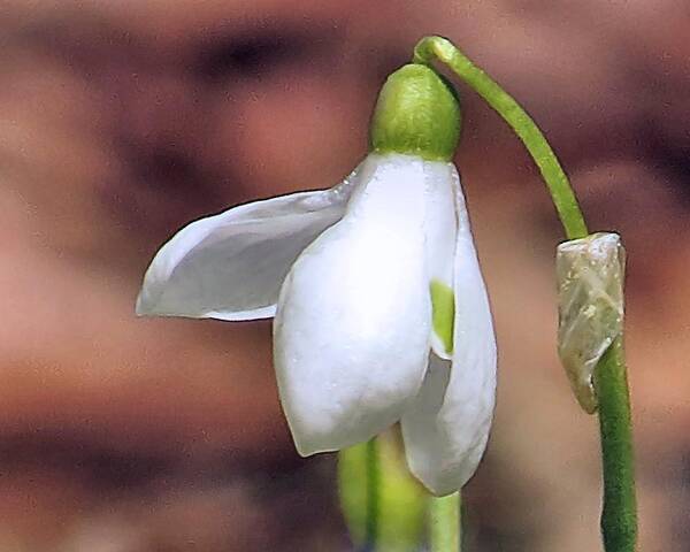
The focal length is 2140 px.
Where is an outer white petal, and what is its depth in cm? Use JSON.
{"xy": [455, 388], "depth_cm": 14.7}
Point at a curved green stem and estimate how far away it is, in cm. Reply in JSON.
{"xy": [516, 124], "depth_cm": 14.8}
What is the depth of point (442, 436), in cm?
14.8
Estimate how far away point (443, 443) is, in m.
0.15
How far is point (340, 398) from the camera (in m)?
0.14
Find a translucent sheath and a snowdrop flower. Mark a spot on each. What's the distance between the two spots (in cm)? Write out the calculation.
Translucent sheath: at (588, 306), depth: about 15.2 cm
Snowdrop flower: at (361, 292), depth: about 14.3 cm
Gap in the image plane: about 1.6 cm
Depth gap = 15.2 - 14.3 = 0.9 cm
Straight-line distance = sqrt(gap in the image plane^2 + depth gap^2) = sqrt(1.6^2 + 0.9^2) = 1.8 cm
